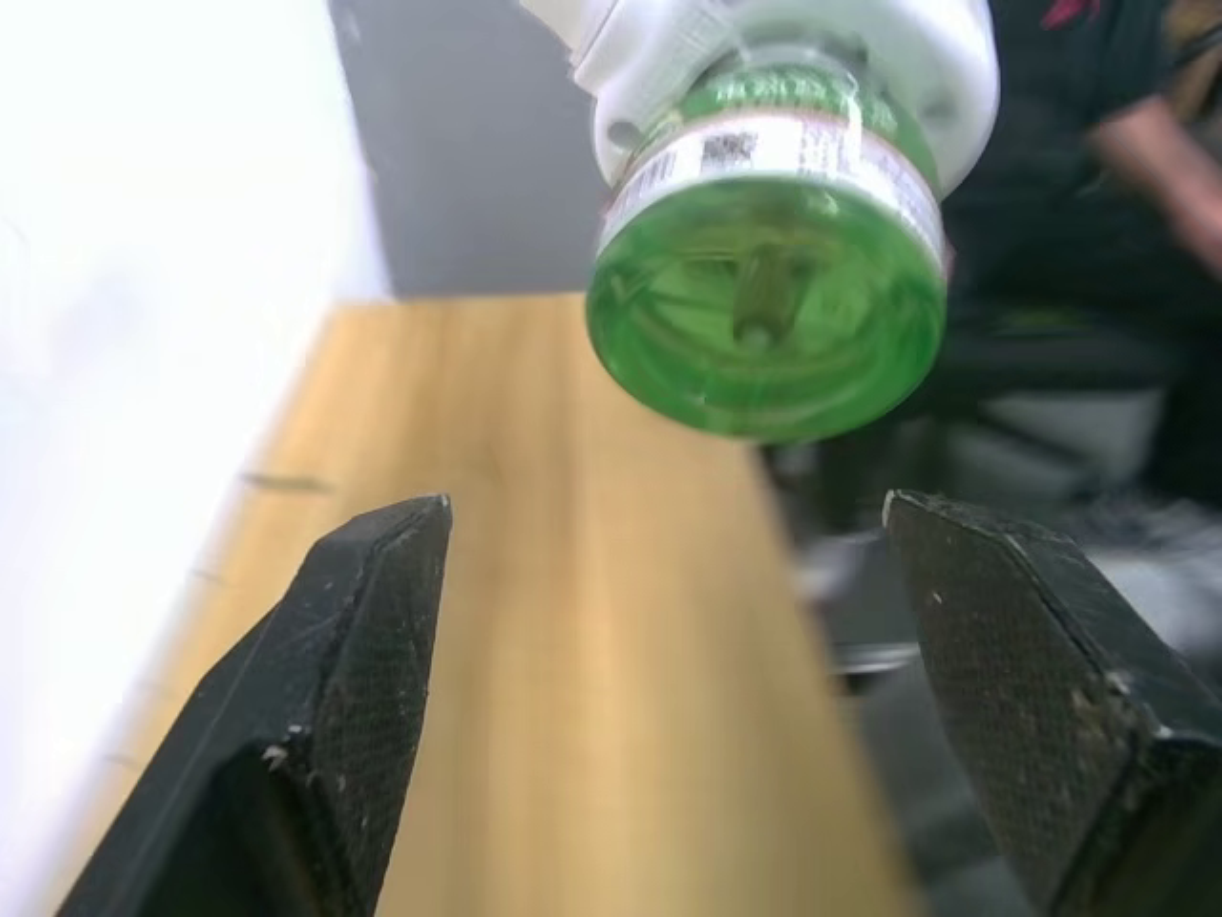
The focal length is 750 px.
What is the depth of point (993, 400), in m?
0.896
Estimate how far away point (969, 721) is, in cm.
7.9
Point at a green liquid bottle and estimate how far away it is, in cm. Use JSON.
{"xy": [766, 342], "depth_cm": 10.2}
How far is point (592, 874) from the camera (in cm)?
25.5
